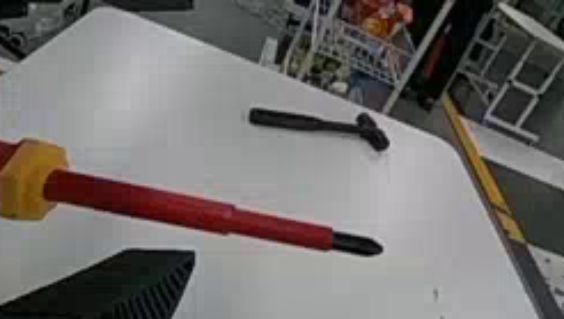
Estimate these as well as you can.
Can you tell how far the spot at (x=500, y=161) is from the camera, in millimeters? Use a full sentence.
Answer: The camera sees the spot at (x=500, y=161) at a depth of 2992 mm.
Does the spot at (x=5, y=170) appear closer to the camera than the spot at (x=40, y=111) in this picture?
Answer: Yes.
distance from camera to the spot at (x=537, y=288), in millimeters? Use a full sentence.
Answer: The camera's distance to the spot at (x=537, y=288) comes out to 1975 mm.
Please tell me whether the spot at (x=326, y=131) or the spot at (x=340, y=196) is farther from the camera. Use a full sentence.
Answer: In this photo, of the spot at (x=326, y=131) and the spot at (x=340, y=196), the more distant one is the spot at (x=326, y=131).
camera to the spot at (x=349, y=276) distance pls
I need it in millimeters. Use a full sentence.
Answer: From where the picture was taken, the spot at (x=349, y=276) is about 472 mm away.
